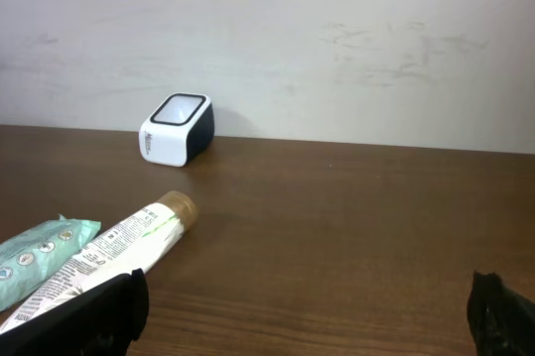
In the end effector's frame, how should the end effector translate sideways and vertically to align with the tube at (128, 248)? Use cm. left 16.3, down 11.8
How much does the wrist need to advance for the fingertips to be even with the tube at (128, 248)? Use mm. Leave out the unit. 176
